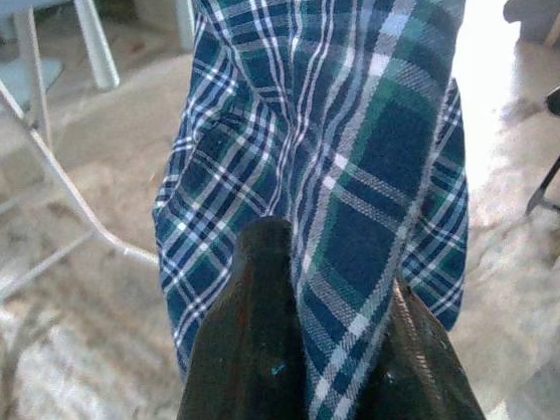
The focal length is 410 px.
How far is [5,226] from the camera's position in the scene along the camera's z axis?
1.015 metres

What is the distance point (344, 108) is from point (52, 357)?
0.941 metres

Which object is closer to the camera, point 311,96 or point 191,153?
point 311,96

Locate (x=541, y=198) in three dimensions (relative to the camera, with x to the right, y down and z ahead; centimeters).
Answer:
(73.4, -3.2, 114.6)

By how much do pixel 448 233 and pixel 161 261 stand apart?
105mm

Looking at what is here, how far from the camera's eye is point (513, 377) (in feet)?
2.737

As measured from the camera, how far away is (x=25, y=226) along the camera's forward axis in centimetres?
101.8

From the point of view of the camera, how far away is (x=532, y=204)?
3.824 ft

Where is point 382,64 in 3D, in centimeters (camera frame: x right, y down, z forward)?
(1.5, -2.2, 6.1)

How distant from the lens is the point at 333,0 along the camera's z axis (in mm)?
77

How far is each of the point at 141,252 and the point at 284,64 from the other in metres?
0.858

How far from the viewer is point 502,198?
1.196 meters

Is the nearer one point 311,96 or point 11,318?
point 311,96

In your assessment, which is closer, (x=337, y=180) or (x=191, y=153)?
(x=337, y=180)

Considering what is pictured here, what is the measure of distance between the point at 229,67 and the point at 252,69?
12 millimetres

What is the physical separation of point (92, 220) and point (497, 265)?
3.123ft

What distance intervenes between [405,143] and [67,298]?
997mm

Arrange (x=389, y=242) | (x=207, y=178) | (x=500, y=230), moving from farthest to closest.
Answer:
(x=500, y=230) → (x=207, y=178) → (x=389, y=242)

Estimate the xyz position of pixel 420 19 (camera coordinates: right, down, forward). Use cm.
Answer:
(2.0, -2.7, 5.9)

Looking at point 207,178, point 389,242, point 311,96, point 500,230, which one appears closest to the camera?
point 389,242

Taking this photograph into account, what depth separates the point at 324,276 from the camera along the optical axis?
0.192ft

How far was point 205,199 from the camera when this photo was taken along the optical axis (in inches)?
5.57

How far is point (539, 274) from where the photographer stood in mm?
1010
